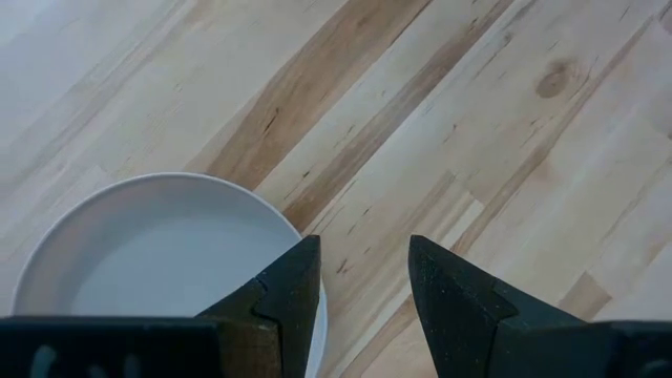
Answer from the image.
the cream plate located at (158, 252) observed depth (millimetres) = 226
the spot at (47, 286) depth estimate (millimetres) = 218
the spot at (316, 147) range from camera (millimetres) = 239
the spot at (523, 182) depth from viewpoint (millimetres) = 257
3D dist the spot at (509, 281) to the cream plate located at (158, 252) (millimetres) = 253
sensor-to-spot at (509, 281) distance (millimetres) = 254
